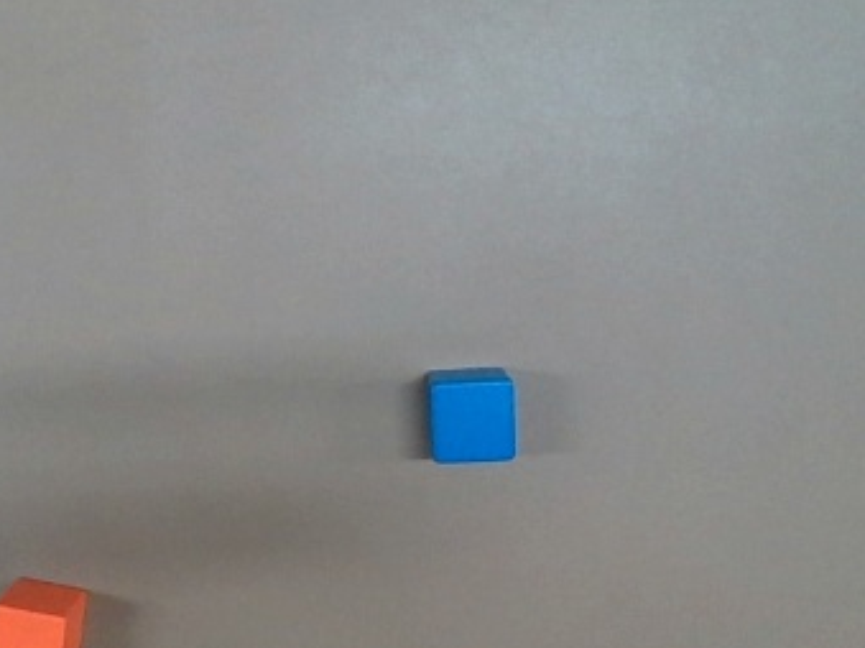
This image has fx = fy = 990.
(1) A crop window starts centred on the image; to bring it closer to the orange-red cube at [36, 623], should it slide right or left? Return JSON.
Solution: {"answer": "left"}
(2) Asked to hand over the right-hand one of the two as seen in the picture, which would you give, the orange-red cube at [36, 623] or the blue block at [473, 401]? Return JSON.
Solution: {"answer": "the blue block"}
